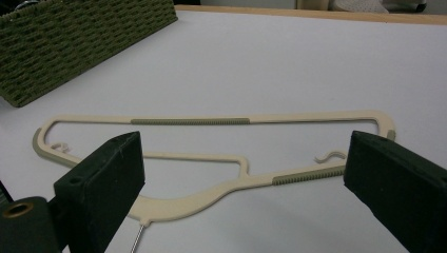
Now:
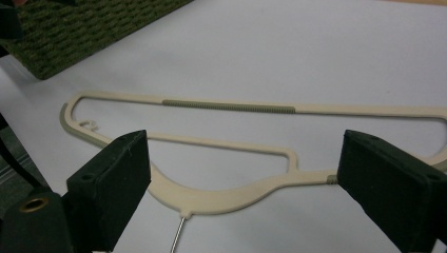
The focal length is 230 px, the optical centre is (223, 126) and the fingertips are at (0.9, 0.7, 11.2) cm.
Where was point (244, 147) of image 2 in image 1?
[201, 157]
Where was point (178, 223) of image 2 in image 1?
[137, 231]
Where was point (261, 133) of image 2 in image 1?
[218, 143]
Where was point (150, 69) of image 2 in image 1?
[121, 91]
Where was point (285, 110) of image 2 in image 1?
[240, 121]
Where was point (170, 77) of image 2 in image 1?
[139, 98]
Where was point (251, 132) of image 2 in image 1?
[209, 143]
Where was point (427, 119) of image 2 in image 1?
[362, 121]
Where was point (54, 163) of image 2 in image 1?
[25, 186]
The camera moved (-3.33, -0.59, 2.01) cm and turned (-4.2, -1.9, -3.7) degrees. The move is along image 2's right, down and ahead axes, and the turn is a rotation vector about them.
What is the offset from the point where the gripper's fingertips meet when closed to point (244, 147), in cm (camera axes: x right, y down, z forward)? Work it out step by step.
In image 1: (201, 157)
Lens distortion: small
With the camera's turn undone = (201, 157) rotated by (4.2, 1.9, 3.7) degrees = (207, 139)
Disparity in x = 207 − 244 = -37 px
Pixels from centre = 207 − 223 = -16 px
Depth = (focal length × move right − pixels from centre × move ahead) / disparity = (230 × (-3.33) − (-16) × 2.01) / (-37) = (-765.9 − (-32.16)) / (-37) = -733.74 / (-37) = 19.8 cm
Right of the camera = (x − centre x) × depth / focal length = (244 − 223) × 19.8 / 230 = 1.8 cm
Down from the camera = (y − centre y) × depth / focal length = (147 − 126) × 19.8 / 230 = 1.8 cm
Offset = (right, down, depth) − fingertips = (1.8, 1.8, 19.8) − (0.9, 0.7, 11.2) = (0.9, 1.1, 8.6) cm
If I closed now, would that point be between the fingertips? no
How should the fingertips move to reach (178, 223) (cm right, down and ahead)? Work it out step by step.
In image 1: (137, 231)
Lens distortion: small
With the camera's turn undone = (137, 231) rotated by (4.2, 1.9, 3.7) degrees = (142, 205)
Disparity in x = 142 − 178 = -36 px
Pixels from centre = 142 − 223 = -81 px
Depth = (focal length × move right − pixels from centre × move ahead) / disparity = (230 × (-3.33) − (-81) × 2.01) / (-36) = (-765.9 − (-162.81)) / (-36) = -603.09 / (-36) = 16.8 cm
Right of the camera = (x − centre x) × depth / focal length = (178 − 223) × 16.8 / 230 = -3.3 cm
Down from the camera = (y − centre y) × depth / focal length = (223 − 126) × 16.8 / 230 = 7.1 cm
Offset = (right, down, depth) − fingertips = (-3.3, 7.1, 16.8) − (0.9, 0.7, 11.2) = (-4.2, 6.4, 5.6) cm
If I closed now, would that point be between the fingertips? no
